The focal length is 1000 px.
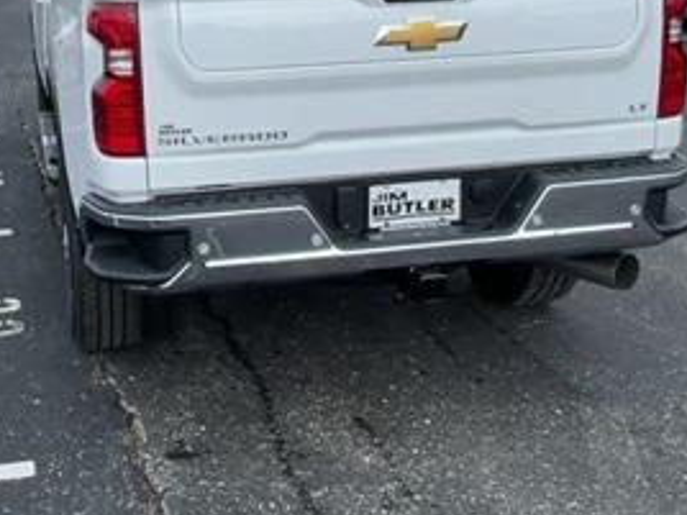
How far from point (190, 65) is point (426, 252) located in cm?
99

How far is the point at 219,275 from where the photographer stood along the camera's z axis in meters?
3.14

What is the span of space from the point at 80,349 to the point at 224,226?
128 cm

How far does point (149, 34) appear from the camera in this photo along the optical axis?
2.94 m

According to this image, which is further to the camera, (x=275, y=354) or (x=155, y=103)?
(x=275, y=354)

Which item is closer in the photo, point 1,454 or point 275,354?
point 1,454

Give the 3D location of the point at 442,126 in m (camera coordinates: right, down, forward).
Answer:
(0.32, -0.44, 3.35)

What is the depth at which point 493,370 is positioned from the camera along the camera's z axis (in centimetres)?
410

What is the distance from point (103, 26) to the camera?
2938 millimetres

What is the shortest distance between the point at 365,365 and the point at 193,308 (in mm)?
892

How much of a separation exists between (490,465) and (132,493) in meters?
1.16

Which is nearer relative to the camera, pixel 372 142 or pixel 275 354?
pixel 372 142

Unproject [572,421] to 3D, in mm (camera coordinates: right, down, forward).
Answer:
(793, 565, 3721)

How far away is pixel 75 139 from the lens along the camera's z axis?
353cm

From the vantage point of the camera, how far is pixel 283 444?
3.50m

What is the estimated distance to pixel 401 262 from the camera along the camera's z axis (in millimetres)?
3320

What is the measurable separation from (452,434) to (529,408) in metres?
0.36

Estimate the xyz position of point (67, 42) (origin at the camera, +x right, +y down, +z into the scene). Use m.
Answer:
(-1.02, -0.79, 3.55)

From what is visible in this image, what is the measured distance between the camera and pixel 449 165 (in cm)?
339

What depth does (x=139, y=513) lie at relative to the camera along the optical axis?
10.0ft

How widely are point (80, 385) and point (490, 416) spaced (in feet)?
5.06
